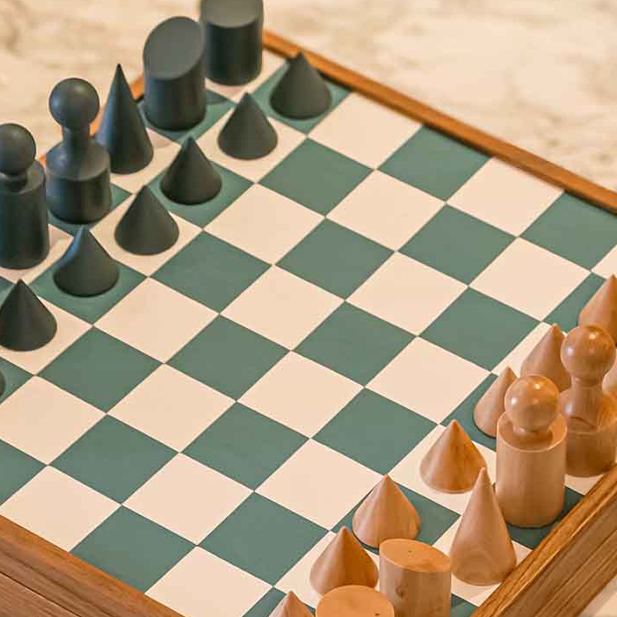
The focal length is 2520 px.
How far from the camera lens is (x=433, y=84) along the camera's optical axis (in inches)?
74.9

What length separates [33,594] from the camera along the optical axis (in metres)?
1.46

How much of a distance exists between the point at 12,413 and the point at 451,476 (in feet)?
0.88

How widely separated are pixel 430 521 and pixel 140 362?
0.73ft

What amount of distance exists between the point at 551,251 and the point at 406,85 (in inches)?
12.8

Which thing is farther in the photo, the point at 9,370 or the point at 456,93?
the point at 456,93

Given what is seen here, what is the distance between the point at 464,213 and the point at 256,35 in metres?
0.20

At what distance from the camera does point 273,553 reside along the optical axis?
144 centimetres

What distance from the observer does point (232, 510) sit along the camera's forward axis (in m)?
1.46

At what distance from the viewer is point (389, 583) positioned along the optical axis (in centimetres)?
137

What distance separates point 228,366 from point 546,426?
0.78ft

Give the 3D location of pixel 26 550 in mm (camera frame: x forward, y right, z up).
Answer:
(1426, -160, -137)

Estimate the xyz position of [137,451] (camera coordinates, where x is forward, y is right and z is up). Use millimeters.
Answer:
(1497, -102, -85)

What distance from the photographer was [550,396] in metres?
1.39

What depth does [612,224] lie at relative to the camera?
1631 millimetres

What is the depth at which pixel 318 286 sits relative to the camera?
1601 mm

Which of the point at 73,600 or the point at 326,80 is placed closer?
the point at 73,600

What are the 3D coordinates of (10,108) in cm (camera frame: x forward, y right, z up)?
(188, -22, 15)

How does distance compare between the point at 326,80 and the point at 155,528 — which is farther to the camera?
the point at 326,80

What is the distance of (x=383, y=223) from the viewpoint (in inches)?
64.6

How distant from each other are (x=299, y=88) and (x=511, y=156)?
15 cm
